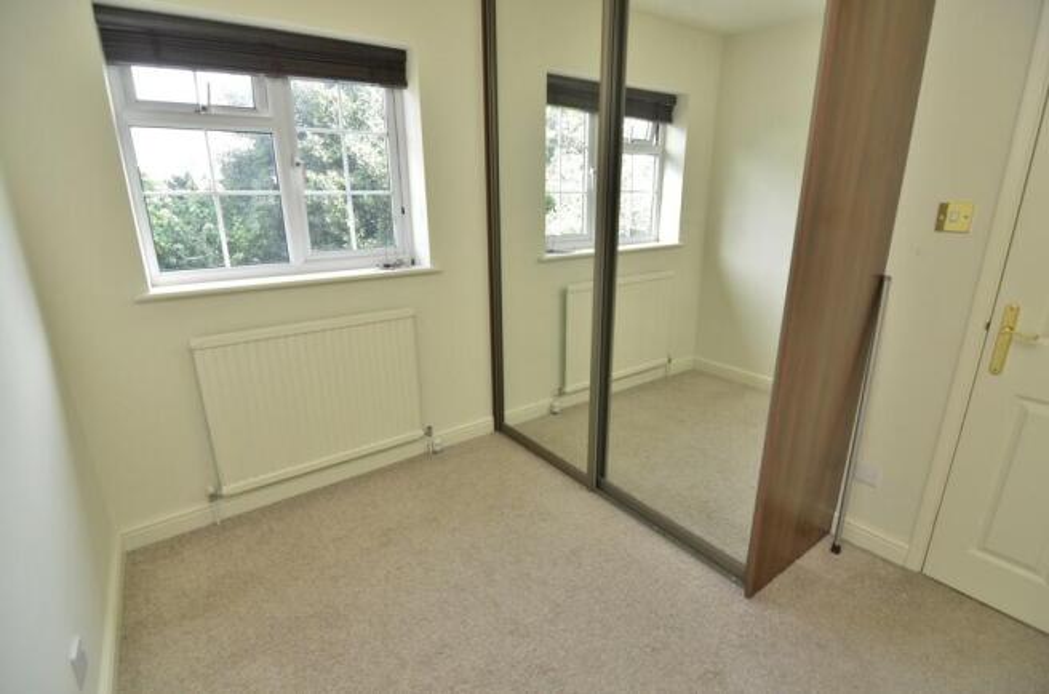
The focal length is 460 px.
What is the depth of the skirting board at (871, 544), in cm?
189.6
